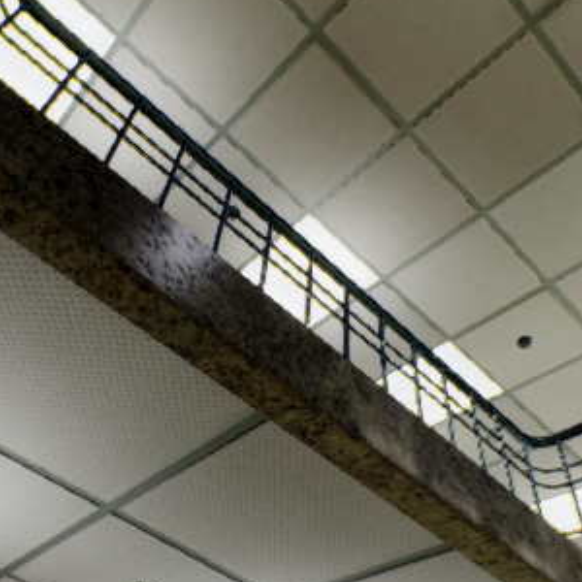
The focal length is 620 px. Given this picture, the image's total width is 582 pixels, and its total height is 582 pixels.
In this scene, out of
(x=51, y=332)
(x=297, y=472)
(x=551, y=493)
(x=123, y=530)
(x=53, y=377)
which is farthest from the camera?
(x=551, y=493)

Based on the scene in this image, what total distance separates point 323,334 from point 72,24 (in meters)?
3.53

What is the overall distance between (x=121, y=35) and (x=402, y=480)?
404 cm

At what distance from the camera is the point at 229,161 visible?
5314 millimetres

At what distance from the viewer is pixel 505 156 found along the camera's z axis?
5.22m

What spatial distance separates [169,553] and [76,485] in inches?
22.9

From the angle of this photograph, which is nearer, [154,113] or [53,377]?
[53,377]

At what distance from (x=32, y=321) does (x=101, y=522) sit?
1140 millimetres

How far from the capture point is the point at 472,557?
2.26 m

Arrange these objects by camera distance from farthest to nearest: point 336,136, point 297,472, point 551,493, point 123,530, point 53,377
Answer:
point 551,493, point 336,136, point 123,530, point 297,472, point 53,377

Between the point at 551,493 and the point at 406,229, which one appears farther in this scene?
the point at 551,493

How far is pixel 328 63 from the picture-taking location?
15.8 ft

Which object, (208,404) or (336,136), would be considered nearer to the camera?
(208,404)

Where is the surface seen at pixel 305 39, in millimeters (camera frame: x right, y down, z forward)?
(59, -1739, 4752)

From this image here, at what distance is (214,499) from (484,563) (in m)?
1.02

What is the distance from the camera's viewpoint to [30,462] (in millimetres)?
2248

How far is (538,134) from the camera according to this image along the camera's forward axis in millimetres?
5117

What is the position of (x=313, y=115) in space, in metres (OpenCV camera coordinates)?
(0.13, -1.31, 5.07)

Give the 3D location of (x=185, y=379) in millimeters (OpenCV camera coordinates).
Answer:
(-336, 281, 1889)

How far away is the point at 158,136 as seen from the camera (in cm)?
520

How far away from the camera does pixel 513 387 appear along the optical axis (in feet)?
22.2

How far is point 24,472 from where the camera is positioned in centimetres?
227

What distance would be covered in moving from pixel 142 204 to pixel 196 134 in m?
3.63
